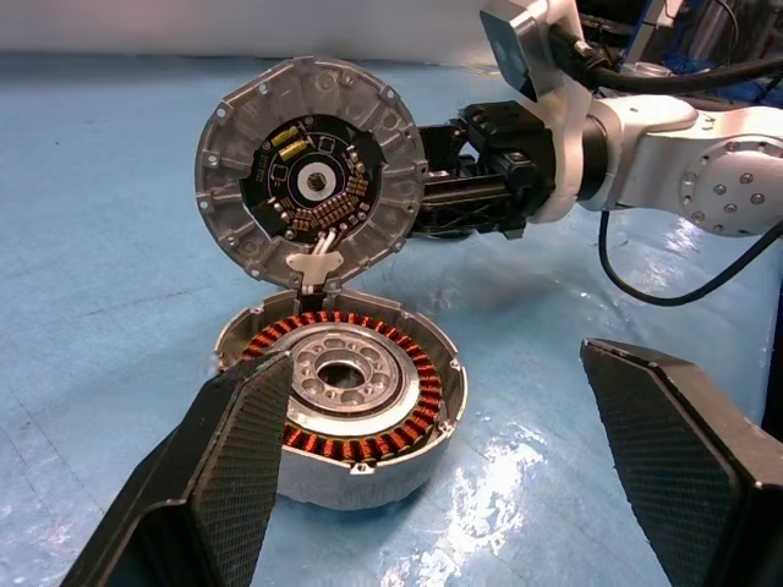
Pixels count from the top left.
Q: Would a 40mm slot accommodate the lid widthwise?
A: No.
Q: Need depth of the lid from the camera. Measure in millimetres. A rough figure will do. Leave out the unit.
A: 181
